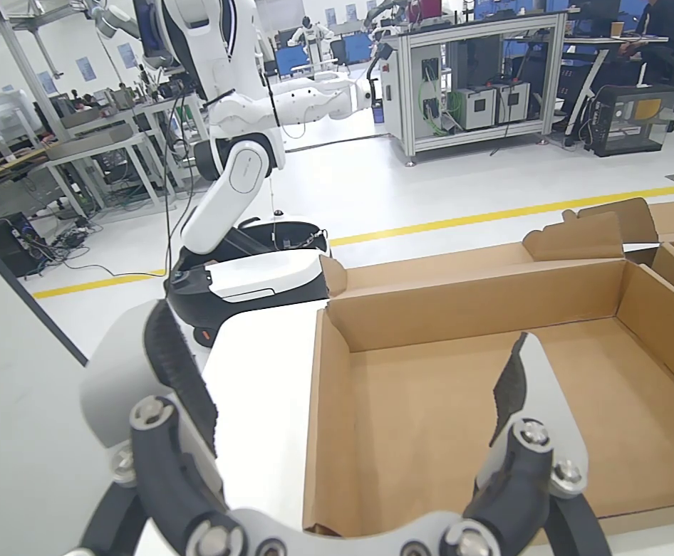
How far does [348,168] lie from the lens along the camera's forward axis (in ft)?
10.017

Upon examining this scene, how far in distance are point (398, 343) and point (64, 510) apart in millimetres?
507

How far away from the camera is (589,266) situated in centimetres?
33.5

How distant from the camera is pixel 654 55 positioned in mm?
2528

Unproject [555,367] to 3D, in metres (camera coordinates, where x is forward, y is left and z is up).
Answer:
(0.310, -0.209, -0.085)

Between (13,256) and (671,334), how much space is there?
364.9 cm

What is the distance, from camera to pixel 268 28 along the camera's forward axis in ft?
15.955

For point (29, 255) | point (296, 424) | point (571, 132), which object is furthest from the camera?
point (571, 132)

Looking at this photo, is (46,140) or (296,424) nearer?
(296,424)

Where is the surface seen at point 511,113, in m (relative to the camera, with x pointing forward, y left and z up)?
(2.853, -1.421, 1.338)

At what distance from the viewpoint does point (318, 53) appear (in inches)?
192.55

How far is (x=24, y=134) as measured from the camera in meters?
3.182

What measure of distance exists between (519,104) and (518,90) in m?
0.105

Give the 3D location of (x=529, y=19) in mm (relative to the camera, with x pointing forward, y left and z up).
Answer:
(2451, -1344, 1817)

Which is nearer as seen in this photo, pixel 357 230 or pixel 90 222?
pixel 357 230

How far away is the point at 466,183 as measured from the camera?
241.5 centimetres

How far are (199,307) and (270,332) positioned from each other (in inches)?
38.66

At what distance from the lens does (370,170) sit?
2903mm

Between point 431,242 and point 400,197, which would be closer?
point 431,242

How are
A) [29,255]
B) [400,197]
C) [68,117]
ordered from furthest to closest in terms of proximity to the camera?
[68,117] → [29,255] → [400,197]

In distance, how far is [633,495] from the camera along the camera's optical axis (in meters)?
0.207

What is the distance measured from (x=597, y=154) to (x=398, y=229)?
173.6cm

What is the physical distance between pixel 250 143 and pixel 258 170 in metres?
0.089
